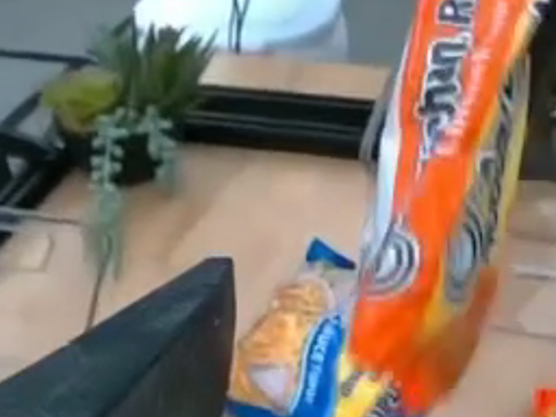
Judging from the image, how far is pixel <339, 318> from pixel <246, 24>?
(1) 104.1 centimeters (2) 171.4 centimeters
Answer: (1) 104.1 centimeters
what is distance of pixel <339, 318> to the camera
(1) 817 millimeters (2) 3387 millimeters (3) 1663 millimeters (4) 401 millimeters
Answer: (4) 401 millimeters
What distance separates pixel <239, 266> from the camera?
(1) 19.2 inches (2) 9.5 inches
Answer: (1) 19.2 inches
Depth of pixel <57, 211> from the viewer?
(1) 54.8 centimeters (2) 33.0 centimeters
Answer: (1) 54.8 centimeters
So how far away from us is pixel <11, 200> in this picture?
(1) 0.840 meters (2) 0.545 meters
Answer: (2) 0.545 meters
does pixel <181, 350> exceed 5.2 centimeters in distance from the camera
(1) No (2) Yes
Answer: (2) Yes
